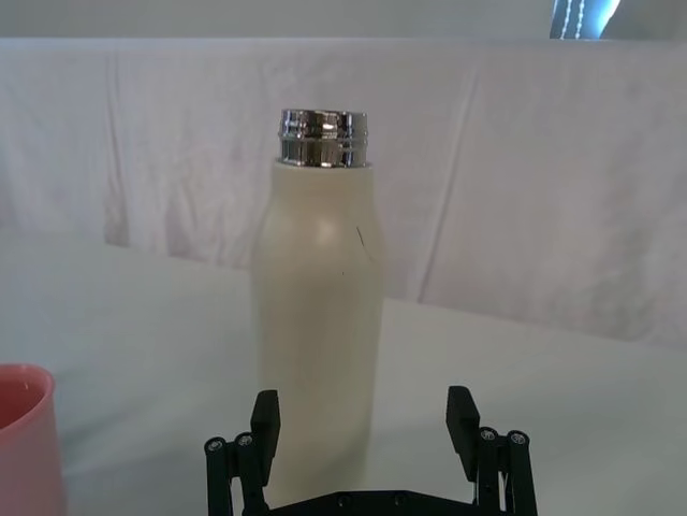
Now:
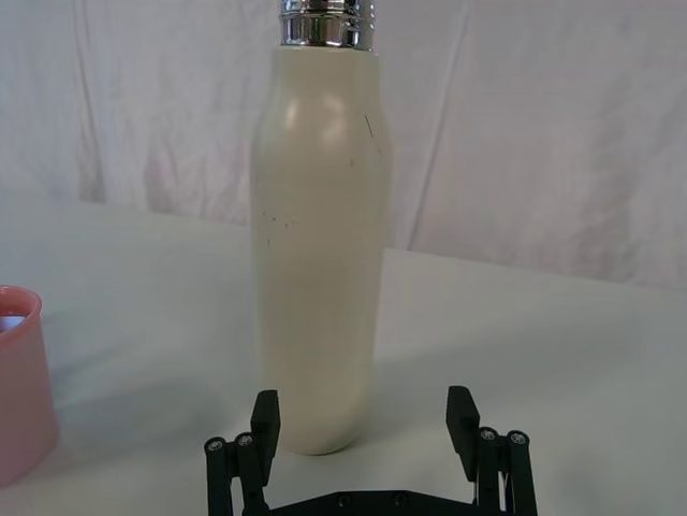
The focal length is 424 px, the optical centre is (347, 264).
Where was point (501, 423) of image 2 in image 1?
hidden
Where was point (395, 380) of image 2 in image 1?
[396, 451]
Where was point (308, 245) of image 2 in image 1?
[303, 345]
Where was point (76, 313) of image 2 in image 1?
[91, 367]
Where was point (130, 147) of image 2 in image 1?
[153, 193]
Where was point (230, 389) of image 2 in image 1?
hidden
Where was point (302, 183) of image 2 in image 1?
[296, 290]
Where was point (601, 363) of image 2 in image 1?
[609, 438]
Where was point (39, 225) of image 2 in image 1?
[63, 269]
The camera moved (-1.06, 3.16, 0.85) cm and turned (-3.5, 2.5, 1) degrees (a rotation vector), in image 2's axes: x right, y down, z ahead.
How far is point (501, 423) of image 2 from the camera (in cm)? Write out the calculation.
In image 1: hidden, so can't triangulate
Depth by eye ≈ 26.3 cm
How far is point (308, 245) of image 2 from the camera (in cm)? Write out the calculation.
In image 1: (303, 345)
Lens distortion: small
With the camera's turn undone = (303, 345) rotated by (3.5, -2.5, -1) degrees = (286, 320)
Parallax in y = 320 − 245 = 75 px
Pixels from centre = 320 − 264 = 56 px
Depth = (focal length × move down − pixels from centre × move ahead) ÷ parallax = (424 × 3.16 − 56 × 0.85) ÷ 75 = (1339.84 − 47.6) ÷ 75 = 1292.24 ÷ 75 = 17.2 cm
